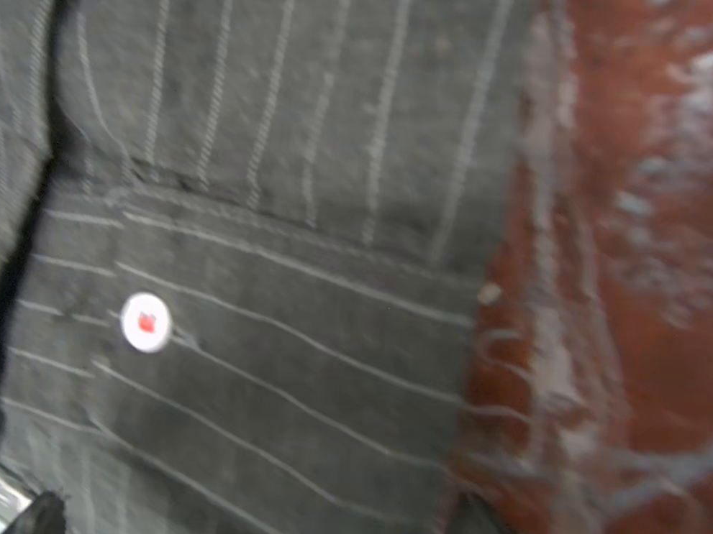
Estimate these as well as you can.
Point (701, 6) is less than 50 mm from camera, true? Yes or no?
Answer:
No.
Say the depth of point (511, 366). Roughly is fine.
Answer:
Somewhere near 96 mm.
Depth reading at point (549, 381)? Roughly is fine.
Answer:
Roughly 94 mm.
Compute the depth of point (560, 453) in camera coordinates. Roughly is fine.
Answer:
Somewhere near 97 mm.
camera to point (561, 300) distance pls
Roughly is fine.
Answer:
Depth: 91 mm.
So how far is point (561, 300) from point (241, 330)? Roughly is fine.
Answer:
Somewhere around 56 mm.
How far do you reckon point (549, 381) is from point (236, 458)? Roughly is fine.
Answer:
About 59 mm, straight-line.
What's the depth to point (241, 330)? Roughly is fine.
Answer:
Roughly 94 mm from the viewpoint.
